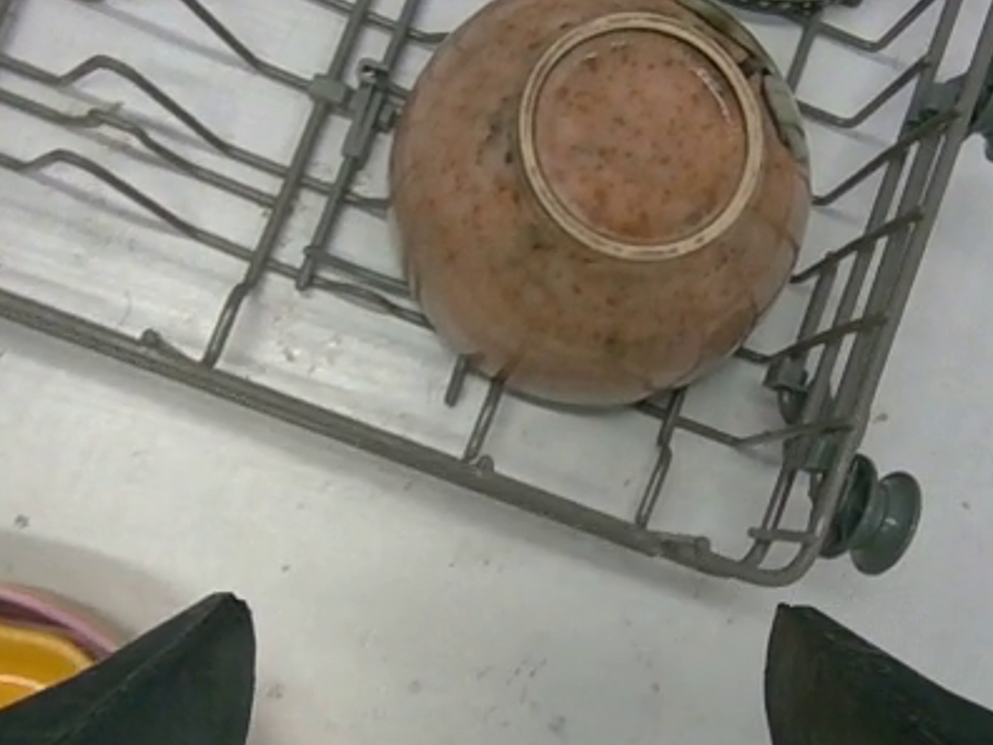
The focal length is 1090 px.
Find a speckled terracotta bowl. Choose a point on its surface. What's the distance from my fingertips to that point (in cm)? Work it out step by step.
Where the fingertips would meet: pixel (506, 619), depth ~ 14.9 cm
Speckled terracotta bowl: pixel (600, 159), depth ~ 28.6 cm
Forward = object depth - fingertip depth = 28.6 - 14.9 = 13.7 cm
Right of the fingertips ~ 2.2 cm
Down from the fingertips ~ -10.4 cm
Total distance = sqrt(forward**2 + right**2 + down**2) = sqrt(13.7**2 + 2.2**2 + (-10.4)**2) = 17.3 cm
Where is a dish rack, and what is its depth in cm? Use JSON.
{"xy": [38, 91], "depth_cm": 33.6}
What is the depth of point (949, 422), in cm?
37.5
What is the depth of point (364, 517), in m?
0.348
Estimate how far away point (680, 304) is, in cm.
29.7
